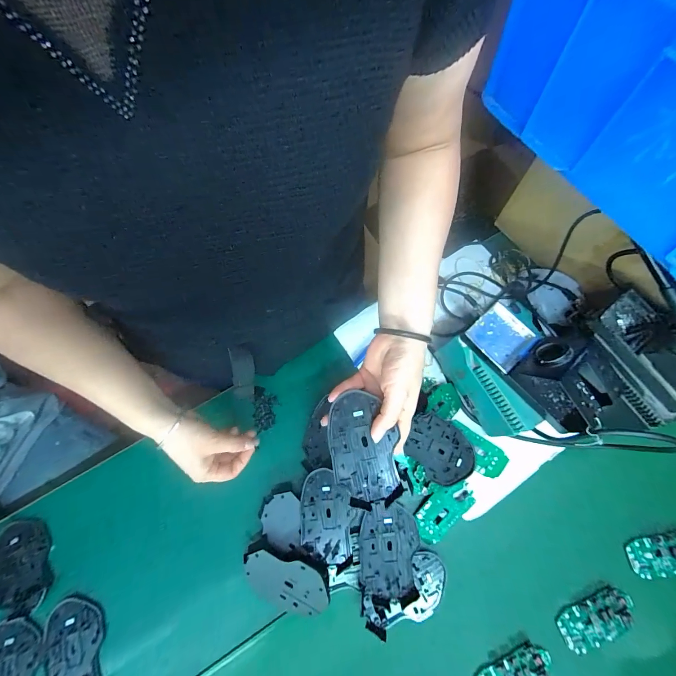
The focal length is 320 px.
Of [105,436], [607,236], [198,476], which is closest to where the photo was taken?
[198,476]

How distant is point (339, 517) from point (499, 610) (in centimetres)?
24.5

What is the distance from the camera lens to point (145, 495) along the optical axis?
468 mm

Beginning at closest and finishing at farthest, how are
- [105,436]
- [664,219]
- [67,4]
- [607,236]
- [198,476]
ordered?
[67,4] < [664,219] < [198,476] < [607,236] < [105,436]

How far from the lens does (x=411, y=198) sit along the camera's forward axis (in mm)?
314

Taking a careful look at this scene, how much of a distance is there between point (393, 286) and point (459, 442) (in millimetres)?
239

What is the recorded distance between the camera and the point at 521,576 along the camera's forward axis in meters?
0.435

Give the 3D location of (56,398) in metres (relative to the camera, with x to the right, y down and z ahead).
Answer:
(-0.610, 0.130, 0.690)

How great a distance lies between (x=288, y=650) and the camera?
40.7cm

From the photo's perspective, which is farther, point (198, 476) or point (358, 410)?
point (198, 476)

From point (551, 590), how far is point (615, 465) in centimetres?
22.5

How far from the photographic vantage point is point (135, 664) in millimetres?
395

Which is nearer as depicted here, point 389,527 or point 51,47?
point 51,47

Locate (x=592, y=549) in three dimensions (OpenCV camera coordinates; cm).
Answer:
(35.2, 29.2, 44.0)

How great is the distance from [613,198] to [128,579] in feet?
2.417

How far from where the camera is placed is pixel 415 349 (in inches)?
12.62

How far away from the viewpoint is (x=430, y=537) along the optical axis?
43.0 centimetres

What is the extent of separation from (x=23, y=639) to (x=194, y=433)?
14.07 inches

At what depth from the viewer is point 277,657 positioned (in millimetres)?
407

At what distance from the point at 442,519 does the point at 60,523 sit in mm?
528

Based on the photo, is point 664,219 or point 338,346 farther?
point 338,346

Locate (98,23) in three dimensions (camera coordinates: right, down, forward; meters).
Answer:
(-0.087, -0.114, 0.115)

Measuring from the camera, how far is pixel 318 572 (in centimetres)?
39.3
